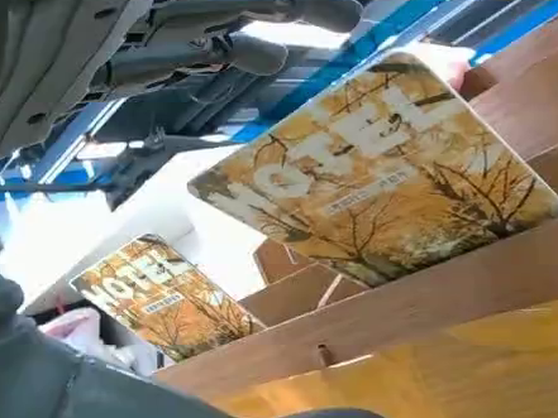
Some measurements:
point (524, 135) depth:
209 millimetres.
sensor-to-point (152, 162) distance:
683 millimetres.
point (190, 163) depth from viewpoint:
576 millimetres.
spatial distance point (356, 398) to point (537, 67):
149 millimetres.
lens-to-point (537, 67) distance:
202 millimetres.
